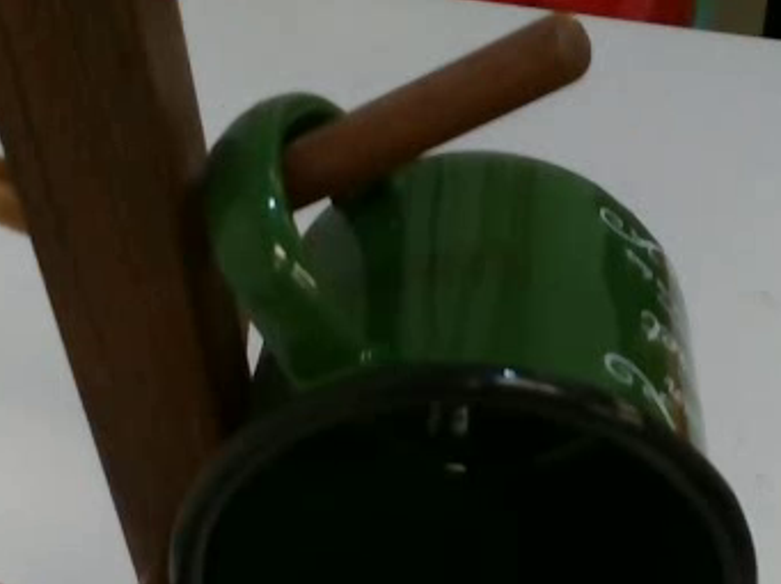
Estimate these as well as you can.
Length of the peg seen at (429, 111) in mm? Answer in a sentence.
End to end, the peg seen at (429, 111) spans about 46 mm.

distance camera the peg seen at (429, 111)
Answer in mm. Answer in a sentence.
The photo places the peg seen at (429, 111) at a depth of 187 mm.

